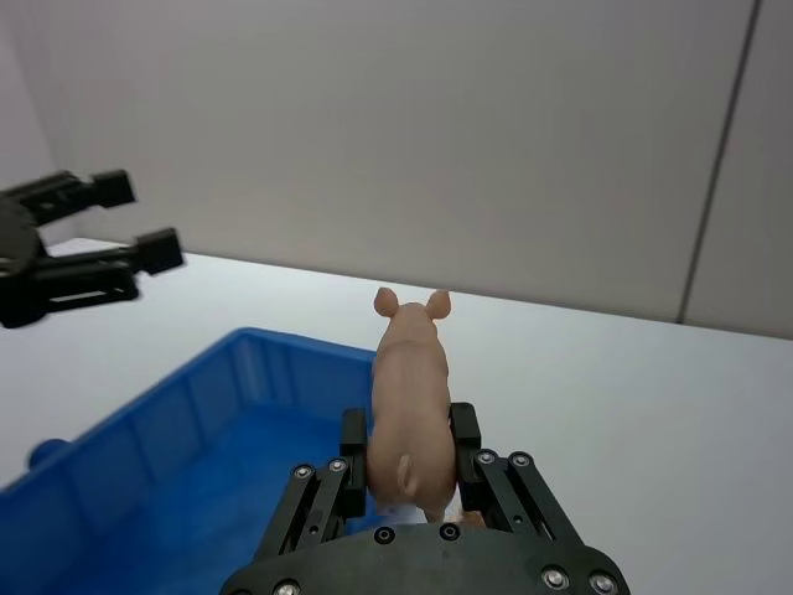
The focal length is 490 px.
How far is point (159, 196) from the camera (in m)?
0.753
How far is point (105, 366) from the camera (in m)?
0.498
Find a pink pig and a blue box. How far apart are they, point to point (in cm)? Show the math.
Pink pig: at (411, 445), depth ≈ 14.7 cm
Blue box: at (157, 502), depth ≈ 33.2 cm
Gap in the image plane ≈ 19.3 cm
Depth gap = 33.2 − 14.7 = 18.5 cm
Distance = √(gap in the image plane² + depth gap²) = √(19.3² + 18.5²) = 26.7 cm
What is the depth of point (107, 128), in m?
0.734
